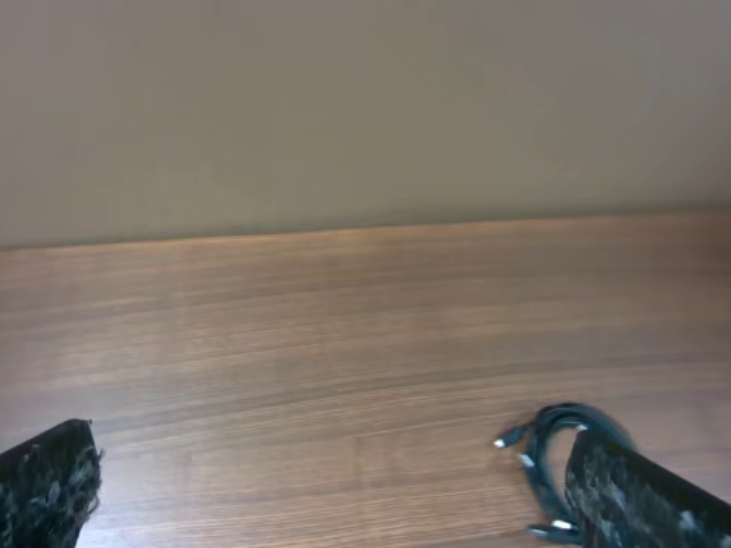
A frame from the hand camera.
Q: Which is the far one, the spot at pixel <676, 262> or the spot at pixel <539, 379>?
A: The spot at pixel <676, 262>.
